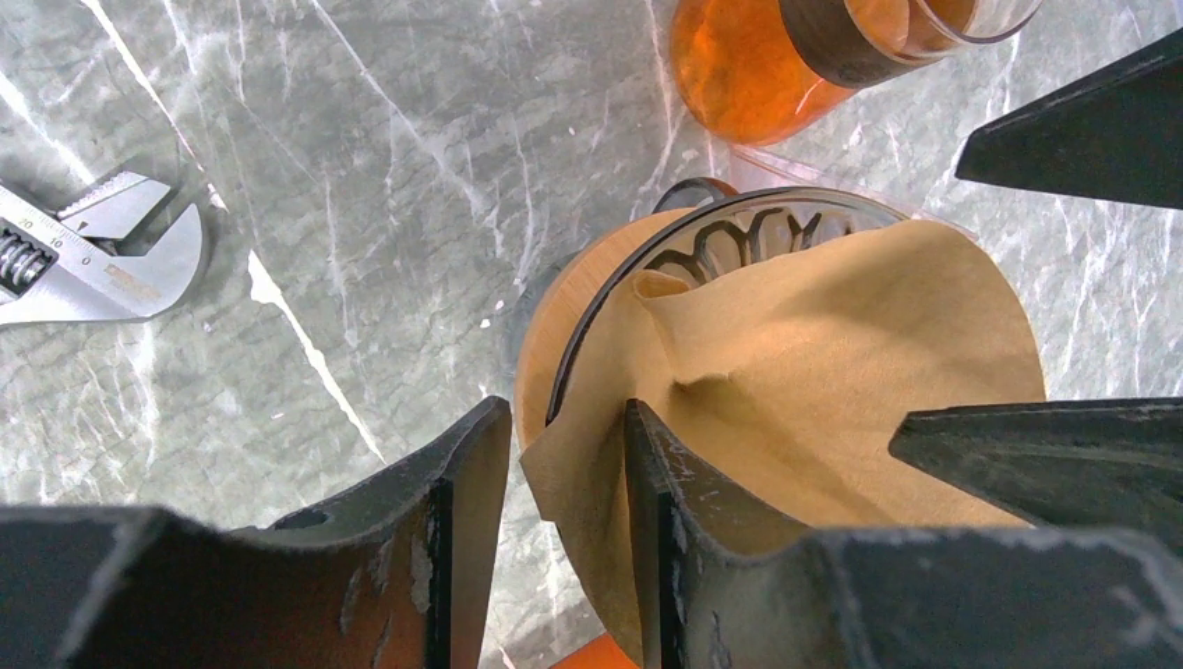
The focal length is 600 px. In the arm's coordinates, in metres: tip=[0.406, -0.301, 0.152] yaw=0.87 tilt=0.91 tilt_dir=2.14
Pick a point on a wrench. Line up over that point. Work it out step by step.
Wrench: at (98, 251)
Going straight down, the gripper lands at: (565, 408)
Offset right in the image ≈ -0.135 m
Offset up in the image ≈ 0.045 m
Image right, in the arm's axes = (cos(yaw), sin(yaw)) = (cos(0.87), sin(0.87)) = (0.645, 0.764)
Image up, in the arm's axes = (-sin(yaw), cos(yaw)) = (-0.764, 0.645)
Move = offset right · image right + offset up · image up = -0.135 · (0.645, 0.764) + 0.045 · (-0.764, 0.645) = (-0.121, -0.074) m
New position = tip + move = (0.406, -0.301) + (-0.121, -0.074) = (0.285, -0.375) m
Distance to move = √((-0.121)² + (-0.074)²) = 0.142 m
Lined up before moving (within 0.02 m)? 0.142 ≥ 0.02, so no
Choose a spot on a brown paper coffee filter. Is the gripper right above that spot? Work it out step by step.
Brown paper coffee filter: at (837, 364)
Going straight down, the gripper lands at: (565, 408)
Offset right in the image ≈ 0.061 m
Offset up in the image ≈ 0.012 m
Image right, in the arm's axes = (cos(yaw), sin(yaw)) = (cos(0.87), sin(0.87)) = (0.645, 0.764)
Image up, in the arm's axes = (-sin(yaw), cos(yaw)) = (-0.764, 0.645)
Move = offset right · image right + offset up · image up = 0.061 · (0.645, 0.764) + 0.012 · (-0.764, 0.645) = (0.030, 0.054) m
New position = tip + move = (0.406, -0.301) + (0.030, 0.054) = (0.436, -0.247) m
Distance to move = √(0.030² + 0.054²) = 0.062 m
Lined up (within 0.02 m)? 0.062 ≥ 0.02, so no
